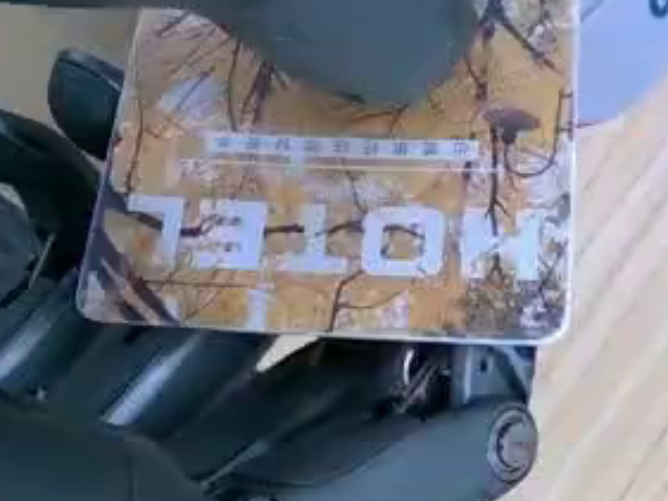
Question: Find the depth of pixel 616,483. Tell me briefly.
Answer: 19.5 centimetres.

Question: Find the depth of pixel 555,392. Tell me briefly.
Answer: 19.1 centimetres.

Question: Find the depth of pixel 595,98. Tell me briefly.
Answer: 17.0 centimetres.

